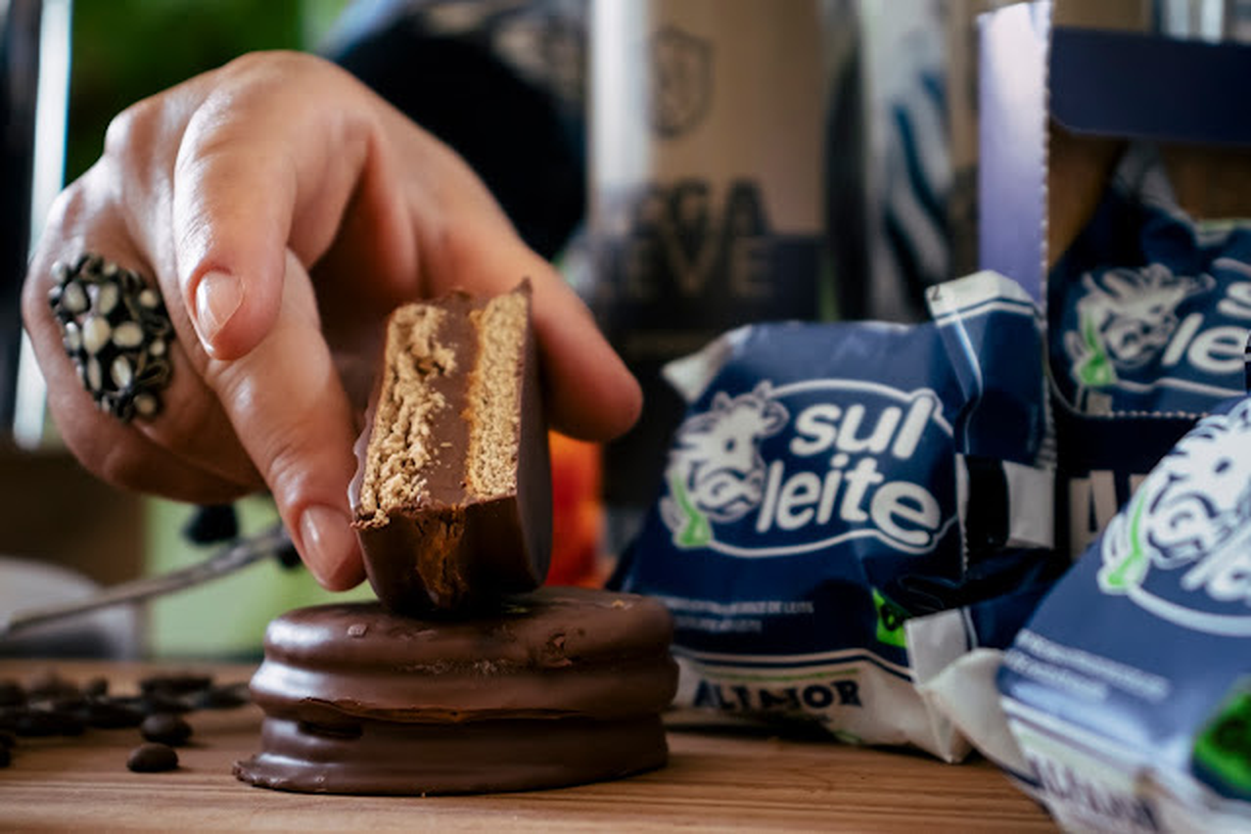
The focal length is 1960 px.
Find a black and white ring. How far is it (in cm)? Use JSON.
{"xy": [114, 333], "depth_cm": 32.7}
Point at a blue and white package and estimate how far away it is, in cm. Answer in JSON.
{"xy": [854, 511], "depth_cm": 31.6}
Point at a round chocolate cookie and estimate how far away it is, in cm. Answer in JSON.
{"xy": [463, 697], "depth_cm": 27.8}
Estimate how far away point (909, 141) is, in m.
0.437
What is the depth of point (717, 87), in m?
0.431
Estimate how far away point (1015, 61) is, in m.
0.328
